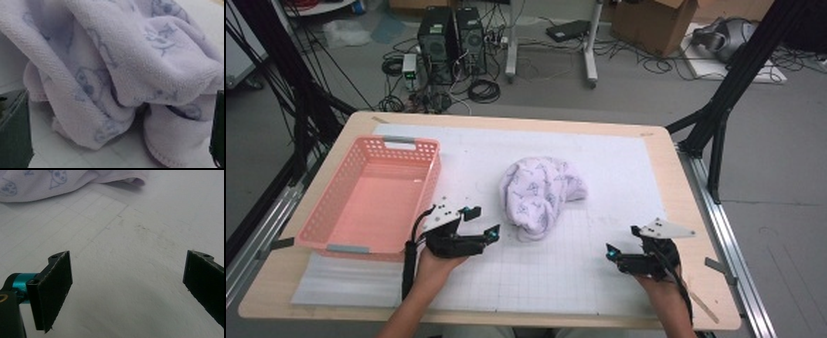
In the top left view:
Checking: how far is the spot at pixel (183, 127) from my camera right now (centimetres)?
17.6 centimetres.
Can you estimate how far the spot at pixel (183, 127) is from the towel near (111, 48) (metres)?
0.066 metres.
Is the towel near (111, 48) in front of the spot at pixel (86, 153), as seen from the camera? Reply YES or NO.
YES.
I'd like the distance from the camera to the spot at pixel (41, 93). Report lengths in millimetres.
182 millimetres.
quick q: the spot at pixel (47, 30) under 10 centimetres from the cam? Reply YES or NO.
NO.
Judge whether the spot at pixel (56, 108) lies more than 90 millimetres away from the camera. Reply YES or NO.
YES.
